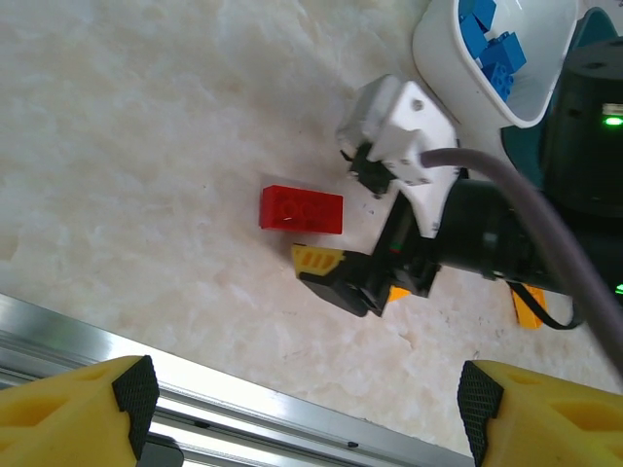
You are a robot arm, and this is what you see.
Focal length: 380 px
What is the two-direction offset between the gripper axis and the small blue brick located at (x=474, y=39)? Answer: right by 17.4 centimetres / up by 8.4 centimetres
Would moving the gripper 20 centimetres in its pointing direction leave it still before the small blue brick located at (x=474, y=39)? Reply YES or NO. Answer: YES
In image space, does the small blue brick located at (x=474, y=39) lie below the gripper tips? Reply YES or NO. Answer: NO
